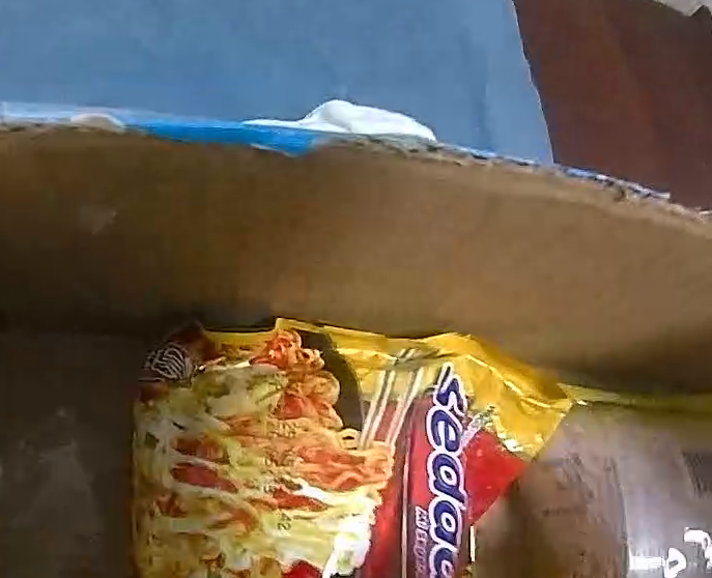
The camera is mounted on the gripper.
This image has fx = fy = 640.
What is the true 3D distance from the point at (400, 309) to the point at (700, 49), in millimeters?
2227mm
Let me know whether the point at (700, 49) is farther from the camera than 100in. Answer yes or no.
No
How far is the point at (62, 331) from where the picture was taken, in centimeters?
15.1cm
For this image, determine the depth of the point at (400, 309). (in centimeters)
13.3cm
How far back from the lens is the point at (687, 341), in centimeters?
14.8cm
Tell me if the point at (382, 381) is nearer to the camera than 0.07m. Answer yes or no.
No
